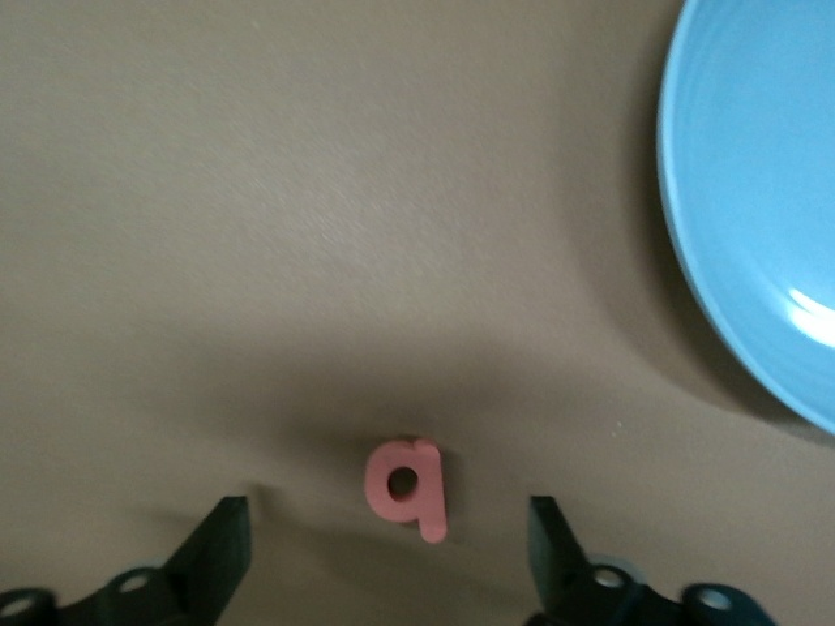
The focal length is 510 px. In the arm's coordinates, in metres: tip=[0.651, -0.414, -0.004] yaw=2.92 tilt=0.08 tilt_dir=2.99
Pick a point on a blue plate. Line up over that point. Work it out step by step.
Blue plate: at (771, 197)
Going straight down, the gripper lands at: (389, 509)
Gap right in the image: about 0.132 m
Gap up in the image: about 0.101 m
Image right, in the arm's axes = (cos(yaw), sin(yaw)) = (cos(2.92), sin(2.92)) = (-0.976, 0.220)
Image up, in the arm's axes = (-sin(yaw), cos(yaw)) = (-0.220, -0.976)
Move = gap right * image right + gap up * image up = 0.132 * (-0.976, 0.220) + 0.101 * (-0.220, -0.976) = (-0.151, -0.070) m
Target = tip + move = (0.651, -0.414) + (-0.151, -0.070) = (0.500, -0.484) m
Distance to move = sqrt((-0.151)^2 + (-0.070)^2) = 0.166 m
Lined up already (within 0.02 m)? 0.166 >= 0.02, so no
